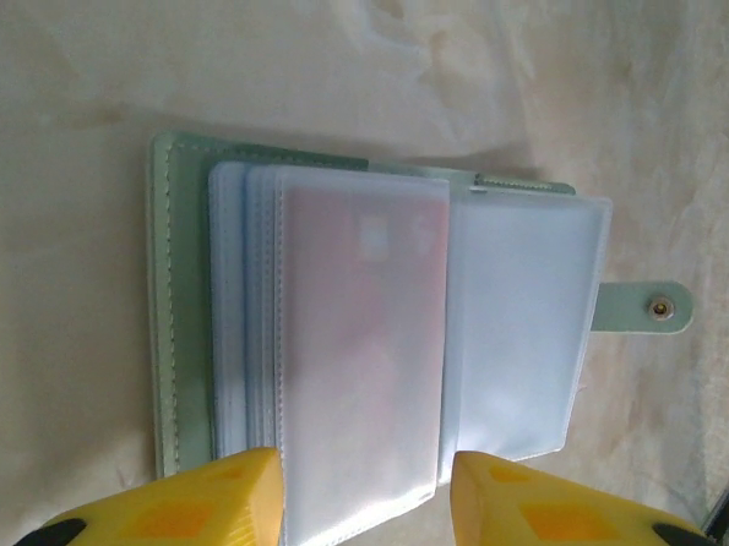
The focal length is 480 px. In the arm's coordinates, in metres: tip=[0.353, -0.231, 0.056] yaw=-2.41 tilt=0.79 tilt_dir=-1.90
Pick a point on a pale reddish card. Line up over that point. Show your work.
Pale reddish card: at (359, 355)
Spot straight below the gripper: (293, 435)
Gap right in the image ~ 0.019 m
Gap up in the image ~ 0.017 m
Image right, in the arm's axes = (cos(yaw), sin(yaw)) = (cos(-2.41), sin(-2.41)) = (-0.744, -0.668)
Image up, in the arm's axes = (-sin(yaw), cos(yaw)) = (0.668, -0.744)
Move = gap right * image right + gap up * image up = 0.019 * (-0.744, -0.668) + 0.017 * (0.668, -0.744) = (-0.003, -0.025) m
Target = tip + move = (0.353, -0.231) + (-0.003, -0.025) = (0.350, -0.256) m
Length of the move = sqrt((-0.003)**2 + (-0.025)**2) = 0.025 m
Lined up to begin with (within 0.02 m)? 0.025 >= 0.02, so no
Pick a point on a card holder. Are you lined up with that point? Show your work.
Card holder: at (175, 331)
Spot straight below the gripper: (293, 435)
Gap right in the image ~ -0.024 m
Gap up in the image ~ 0.026 m
Image right, in the arm's axes = (cos(yaw), sin(yaw)) = (cos(-2.41), sin(-2.41)) = (-0.744, -0.668)
Image up, in the arm's axes = (-sin(yaw), cos(yaw)) = (0.668, -0.744)
Move = gap right * image right + gap up * image up = -0.024 * (-0.744, -0.668) + 0.026 * (0.668, -0.744) = (0.035, -0.003) m
Target = tip + move = (0.353, -0.231) + (0.035, -0.003) = (0.388, -0.234) m
Length of the move = sqrt(0.035**2 + (-0.003)**2) = 0.035 m
Lined up (within 0.02 m)? 0.035 >= 0.02, so no
